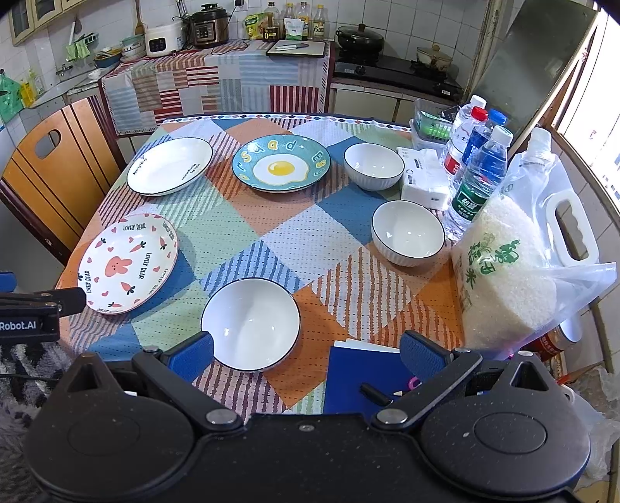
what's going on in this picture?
a robot gripper is over a kitchen table with a patchwork cloth, set with plates, bowls, water bottles and a bag of white grains.
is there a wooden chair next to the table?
yes, on the left
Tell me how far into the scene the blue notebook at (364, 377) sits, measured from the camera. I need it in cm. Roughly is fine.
35 centimetres
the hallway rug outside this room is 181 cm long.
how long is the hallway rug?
the hallway rug is 181 cm long.
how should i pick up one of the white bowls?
gently, by the rim
